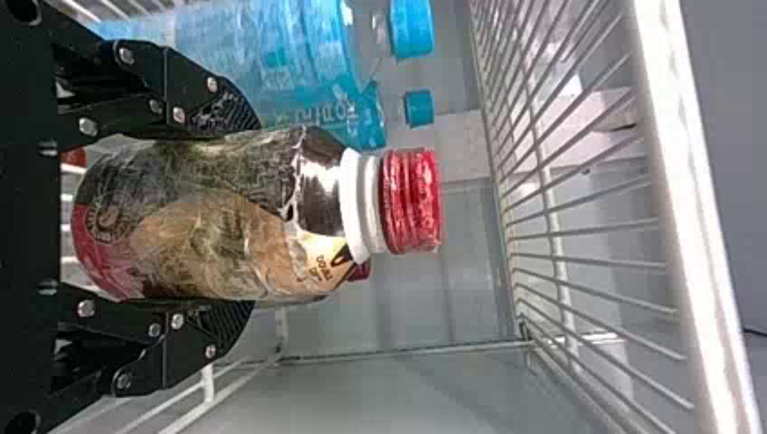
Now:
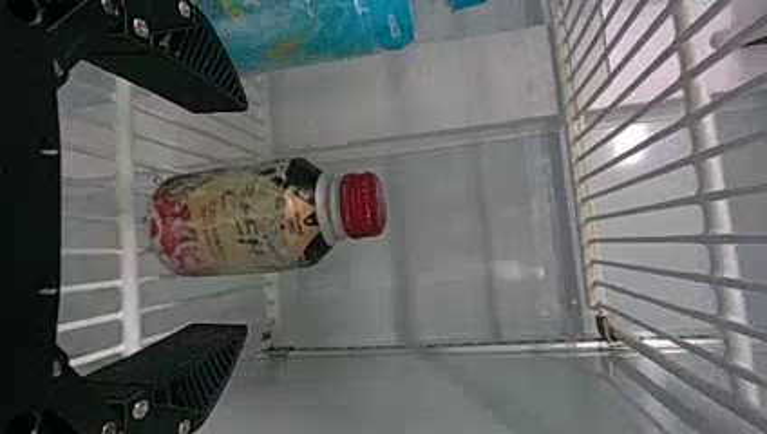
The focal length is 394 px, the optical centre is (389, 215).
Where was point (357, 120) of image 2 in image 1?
hidden
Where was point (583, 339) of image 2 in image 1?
[510, 339]
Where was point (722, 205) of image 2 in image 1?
[561, 262]
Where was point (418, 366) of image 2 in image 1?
[395, 365]
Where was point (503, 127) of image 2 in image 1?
[452, 185]
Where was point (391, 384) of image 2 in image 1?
[377, 377]
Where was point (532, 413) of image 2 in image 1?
[467, 388]
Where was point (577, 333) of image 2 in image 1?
[507, 336]
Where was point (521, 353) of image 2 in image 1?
[468, 352]
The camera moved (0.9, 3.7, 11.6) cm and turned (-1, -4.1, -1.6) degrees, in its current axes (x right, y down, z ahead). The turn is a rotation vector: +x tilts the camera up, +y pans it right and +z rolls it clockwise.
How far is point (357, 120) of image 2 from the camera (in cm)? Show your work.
Match in image 1: hidden, so can't triangulate
Estimated depth ≈ 37.0 cm
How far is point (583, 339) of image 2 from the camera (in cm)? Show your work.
Match in image 1: (510, 339)
Lens distortion: small
With the camera's turn undone = (510, 339) rotated by (1, 4.1, 1.6) degrees = (537, 338)
Parallax in x = 537 - 583 = -46 px
Pixels from centre = 537 - 389 = 148 px
Depth = (focal length * move right - pixels from centre * move ahead) / parallax = (394 * 0.9 - 148 * 11.6) / (-46) = (354.6 - 1716.8) / (-46) = -1362.2 / (-46) = 29.6 cm
